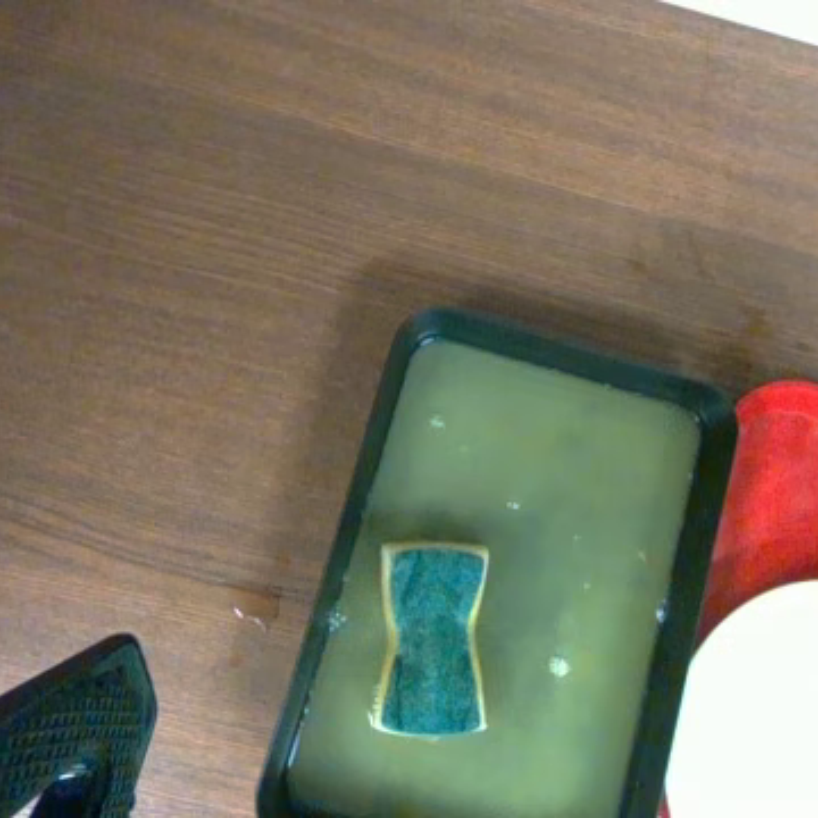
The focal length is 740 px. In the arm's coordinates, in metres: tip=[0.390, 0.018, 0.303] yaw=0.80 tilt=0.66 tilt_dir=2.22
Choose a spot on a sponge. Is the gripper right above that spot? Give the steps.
Sponge: at (435, 571)
Spot straight below the gripper: (454, 585)
Offset right in the image ≈ -0.010 m
Offset up in the image ≈ 0.007 m
Image right, in the arm's axes = (cos(yaw), sin(yaw)) = (cos(0.80), sin(0.80)) = (0.697, 0.717)
Image up, in the arm's axes = (-sin(yaw), cos(yaw)) = (-0.717, 0.697)
Move = offset right × image right + offset up × image up = -0.010 × (0.697, 0.717) + 0.007 × (-0.717, 0.697) = (-0.012, -0.002) m
Target = tip + move = (0.390, 0.018) + (-0.012, -0.002) = (0.378, 0.016) m
Distance to move = √((-0.012)² + (-0.002)²) = 0.012 m
Lined up (within 0.02 m)? 0.012 < 0.02, so yes
